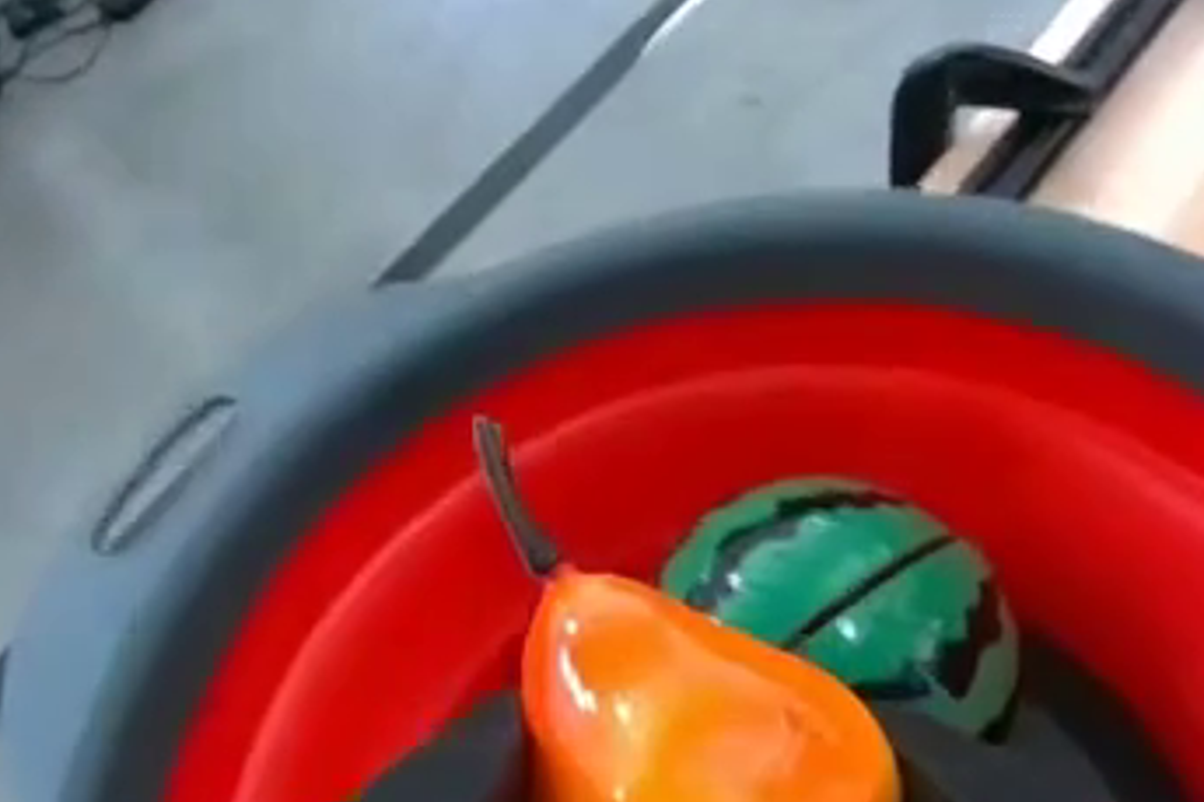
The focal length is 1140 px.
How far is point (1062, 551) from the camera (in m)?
0.19
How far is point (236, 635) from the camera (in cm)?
18.5
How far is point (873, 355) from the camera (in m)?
0.19
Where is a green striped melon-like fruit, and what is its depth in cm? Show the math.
Location: (820, 565)
Opposite edges: (718, 511), (1016, 667)
Size in the image = √((1016 - 718)² + (667 - 511)²) = 336 px
Physical size ≈ 5.2 cm
Distance = focal length · physical size / size in the image = 1140 · 5.2 / 336 = 17.6 cm
